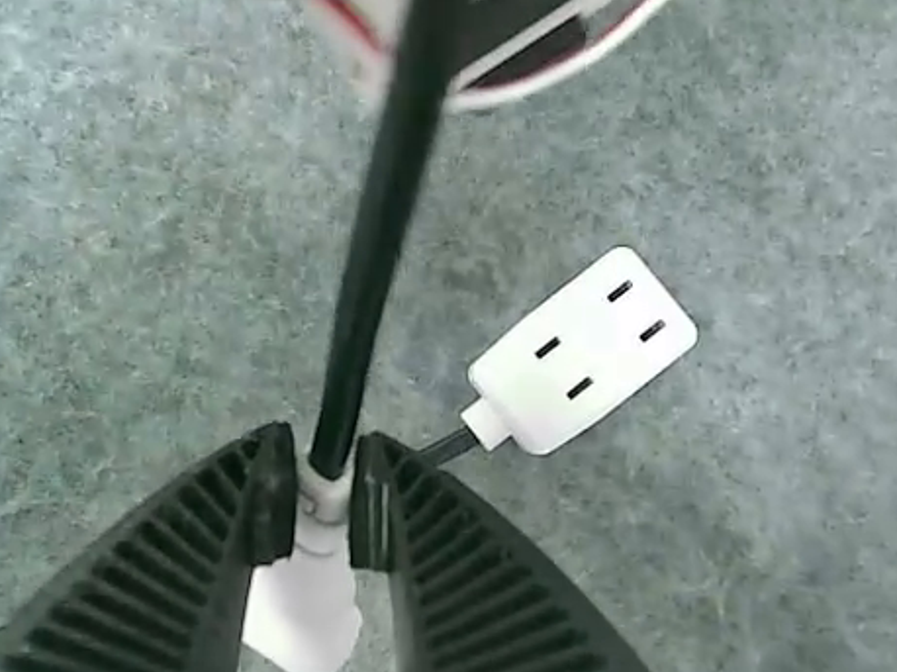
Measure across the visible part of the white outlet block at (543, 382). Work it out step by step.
Actual size ≈ 5.7 cm
Endpoints: (477, 436), (664, 287)
Size in pixels = √((664 − 477)² + (436 − 287)²) = 239 px
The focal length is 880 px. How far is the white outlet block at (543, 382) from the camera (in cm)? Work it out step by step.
Distance = focal length × actual size / size in pixels = 880 × 5.7 / 239 = 21.0 cm
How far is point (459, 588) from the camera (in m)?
0.10
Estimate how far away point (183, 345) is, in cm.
22.2
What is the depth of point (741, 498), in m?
0.22
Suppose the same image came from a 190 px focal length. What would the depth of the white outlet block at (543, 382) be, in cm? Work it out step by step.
Distance = focal length × actual size / size in pixels = 190 × 5.7 / 239 = 4.5 cm
